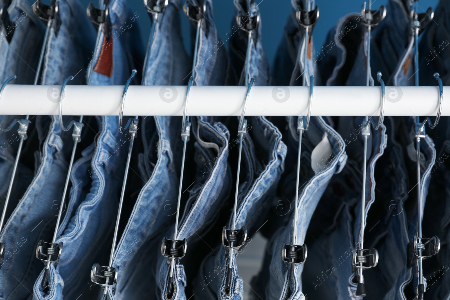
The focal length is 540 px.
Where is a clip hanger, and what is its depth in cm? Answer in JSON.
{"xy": [110, 270], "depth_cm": 48.2}
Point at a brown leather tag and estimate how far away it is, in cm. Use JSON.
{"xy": [105, 59], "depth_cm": 57.9}
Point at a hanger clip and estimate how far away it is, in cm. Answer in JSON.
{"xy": [425, 248], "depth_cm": 48.7}
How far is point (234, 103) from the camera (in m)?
0.493
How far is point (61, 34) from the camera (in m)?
0.588
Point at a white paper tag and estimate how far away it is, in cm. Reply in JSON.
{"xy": [321, 155], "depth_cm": 53.8}
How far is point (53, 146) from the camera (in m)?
0.541
